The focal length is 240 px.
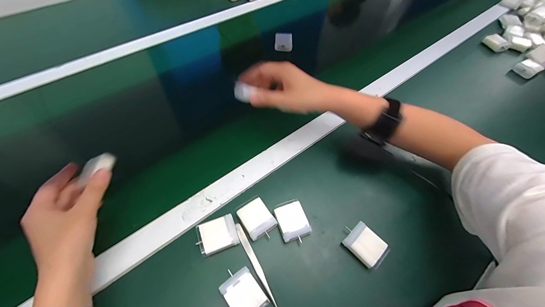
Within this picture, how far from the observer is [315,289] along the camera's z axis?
0.312m

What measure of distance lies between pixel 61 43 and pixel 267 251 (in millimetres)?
916

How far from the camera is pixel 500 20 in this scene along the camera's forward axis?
27.03 inches

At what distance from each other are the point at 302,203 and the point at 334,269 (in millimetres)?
100

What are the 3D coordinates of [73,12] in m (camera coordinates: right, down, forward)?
(-0.604, -0.428, 0.715)

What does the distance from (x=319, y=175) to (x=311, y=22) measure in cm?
193.8

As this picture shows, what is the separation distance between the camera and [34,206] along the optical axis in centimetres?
26.0

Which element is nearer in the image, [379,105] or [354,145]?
[379,105]

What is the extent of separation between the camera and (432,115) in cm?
33.2

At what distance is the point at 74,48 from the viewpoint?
2.524 feet

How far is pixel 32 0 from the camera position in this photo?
1.211 m

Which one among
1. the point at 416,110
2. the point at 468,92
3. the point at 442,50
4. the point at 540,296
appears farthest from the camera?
the point at 442,50

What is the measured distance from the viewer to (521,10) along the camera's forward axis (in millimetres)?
708

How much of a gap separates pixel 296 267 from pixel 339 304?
0.069m

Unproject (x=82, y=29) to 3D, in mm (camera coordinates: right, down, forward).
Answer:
(-605, -394, 750)

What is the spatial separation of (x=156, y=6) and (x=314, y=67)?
1830 mm

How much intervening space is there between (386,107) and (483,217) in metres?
0.171

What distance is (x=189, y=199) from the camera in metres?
0.364

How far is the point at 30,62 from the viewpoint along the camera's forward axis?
71.8 centimetres

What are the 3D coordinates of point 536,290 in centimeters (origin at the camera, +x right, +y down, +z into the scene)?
(20.0, 10.4, 17.9)

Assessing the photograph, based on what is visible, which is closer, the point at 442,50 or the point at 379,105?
the point at 379,105

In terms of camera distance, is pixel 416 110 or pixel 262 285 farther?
pixel 416 110

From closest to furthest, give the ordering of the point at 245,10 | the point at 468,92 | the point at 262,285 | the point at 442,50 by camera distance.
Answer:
the point at 262,285 → the point at 468,92 → the point at 245,10 → the point at 442,50
